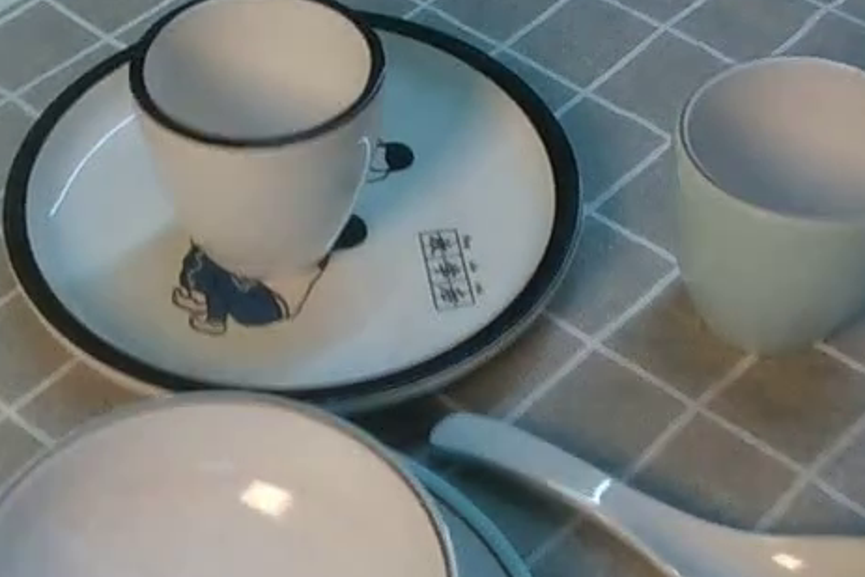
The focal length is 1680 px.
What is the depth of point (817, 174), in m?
0.521
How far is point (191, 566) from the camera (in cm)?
46.0
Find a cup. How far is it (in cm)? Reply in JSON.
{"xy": [794, 129], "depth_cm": 51.9}
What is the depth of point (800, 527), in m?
0.487
